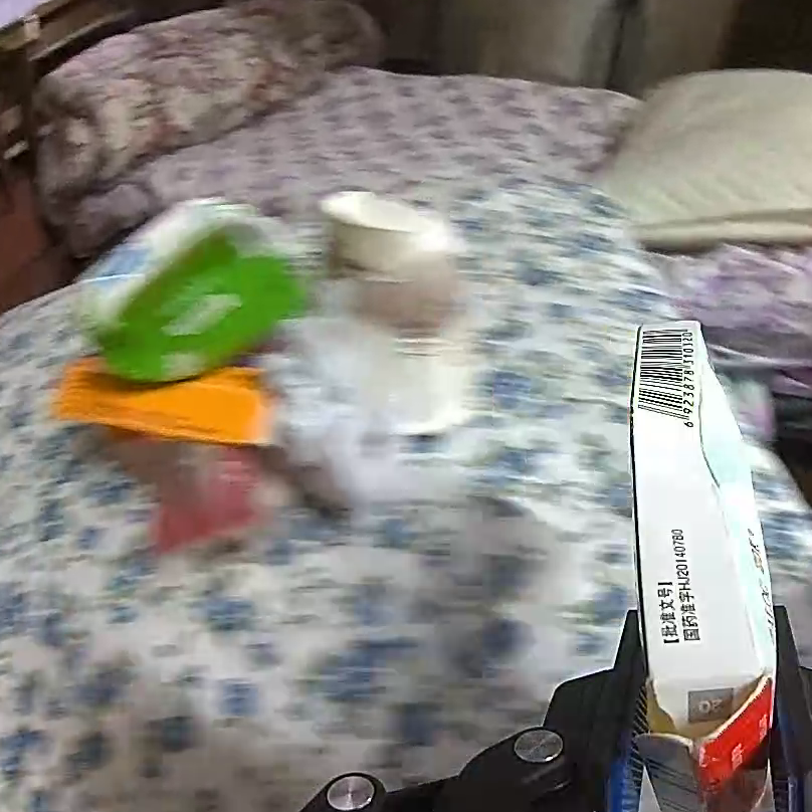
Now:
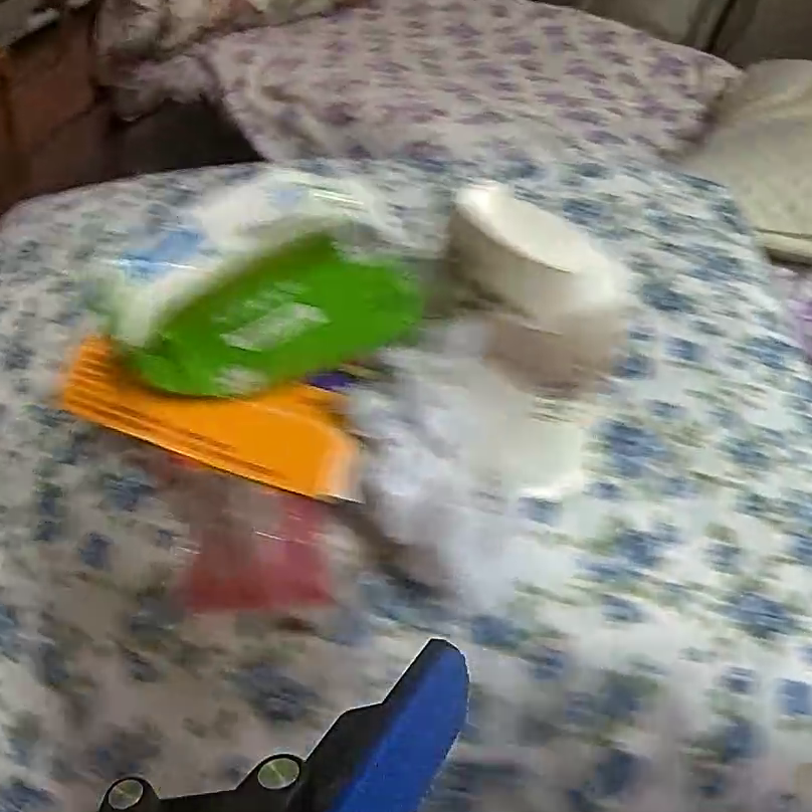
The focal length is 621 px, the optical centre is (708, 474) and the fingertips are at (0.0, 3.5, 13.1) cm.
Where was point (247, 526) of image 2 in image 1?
[194, 477]
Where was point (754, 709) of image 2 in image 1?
[626, 576]
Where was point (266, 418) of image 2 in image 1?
[206, 392]
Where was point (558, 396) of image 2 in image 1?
[415, 335]
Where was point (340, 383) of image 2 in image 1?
[256, 356]
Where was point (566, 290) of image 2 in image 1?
[402, 244]
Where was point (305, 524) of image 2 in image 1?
[238, 467]
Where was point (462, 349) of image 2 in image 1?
[337, 308]
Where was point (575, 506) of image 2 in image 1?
[459, 435]
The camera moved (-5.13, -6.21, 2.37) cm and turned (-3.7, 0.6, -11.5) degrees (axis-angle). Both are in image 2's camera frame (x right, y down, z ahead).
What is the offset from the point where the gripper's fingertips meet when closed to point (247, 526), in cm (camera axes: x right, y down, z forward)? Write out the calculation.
In image 1: (194, 477)
Lens distortion: too large to triangulate
Depth by eye ≈ 13.5 cm
Right of the camera ≈ -12.6 cm
Down from the camera ≈ 1.4 cm
From the fingertips = (right, down, depth) − fingertips = (-12.6, 1.4, 13.5) − (0.0, 3.5, 13.1) = (-12.6, -2.1, 0.4) cm
Between the fingers? no
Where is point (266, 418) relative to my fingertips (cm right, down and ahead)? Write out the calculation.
In image 1: (206, 392)
Lens distortion: too large to triangulate
Depth by eye ≈ 14.3 cm
Right of the camera ≈ -12.5 cm
Down from the camera ≈ -1.6 cm
From the fingertips = (right, down, depth) − fingertips = (-12.5, -1.6, 14.3) − (0.0, 3.5, 13.1) = (-12.5, -5.1, 1.2) cm
Between the fingers? no
